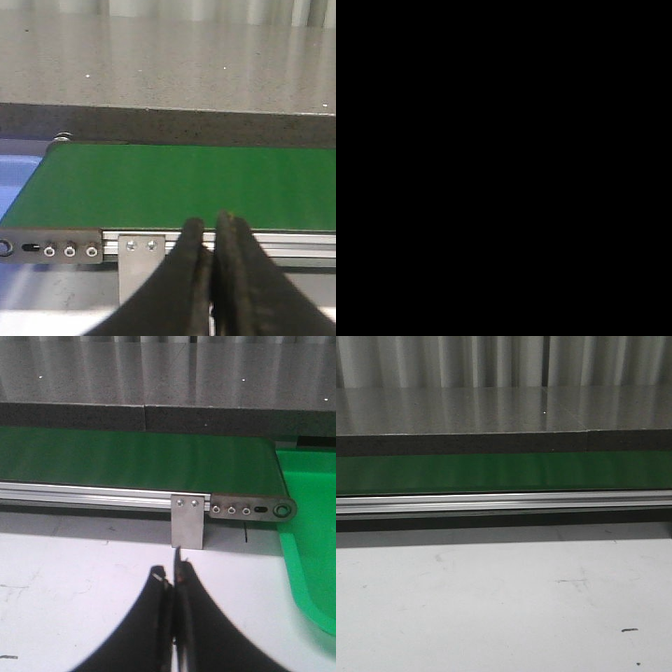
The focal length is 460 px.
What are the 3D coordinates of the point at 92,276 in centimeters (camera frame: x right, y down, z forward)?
(-6.2, 9.0, 39.8)

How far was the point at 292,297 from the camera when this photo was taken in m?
0.079

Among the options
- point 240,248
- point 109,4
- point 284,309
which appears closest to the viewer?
point 284,309

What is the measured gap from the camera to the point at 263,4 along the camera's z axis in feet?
3.464

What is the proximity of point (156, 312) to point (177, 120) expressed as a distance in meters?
0.436

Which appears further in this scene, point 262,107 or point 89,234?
point 262,107

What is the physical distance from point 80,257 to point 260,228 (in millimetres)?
131

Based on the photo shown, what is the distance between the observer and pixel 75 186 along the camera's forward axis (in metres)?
0.394

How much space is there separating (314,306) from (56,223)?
0.288 meters

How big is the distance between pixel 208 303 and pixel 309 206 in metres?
0.287

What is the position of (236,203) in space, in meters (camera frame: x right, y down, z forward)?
(0.056, 0.028, 0.369)

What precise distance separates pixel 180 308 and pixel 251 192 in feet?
1.033

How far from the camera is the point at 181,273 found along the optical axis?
0.091 metres

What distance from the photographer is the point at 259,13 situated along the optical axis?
3.479 feet

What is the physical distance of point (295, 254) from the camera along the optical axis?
34.0 centimetres

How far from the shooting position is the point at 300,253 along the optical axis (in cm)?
34.0

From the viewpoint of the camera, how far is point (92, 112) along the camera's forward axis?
50.7 cm

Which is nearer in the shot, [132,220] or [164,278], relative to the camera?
[164,278]

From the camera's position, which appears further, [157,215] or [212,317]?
[157,215]

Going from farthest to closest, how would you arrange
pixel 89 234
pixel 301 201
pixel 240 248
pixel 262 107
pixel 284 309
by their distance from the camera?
pixel 262 107 > pixel 301 201 > pixel 89 234 > pixel 240 248 > pixel 284 309

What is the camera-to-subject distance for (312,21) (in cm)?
108.5

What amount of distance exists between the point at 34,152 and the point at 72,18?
57.7cm

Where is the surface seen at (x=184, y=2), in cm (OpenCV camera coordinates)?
(3.8, -39.1, 106.8)
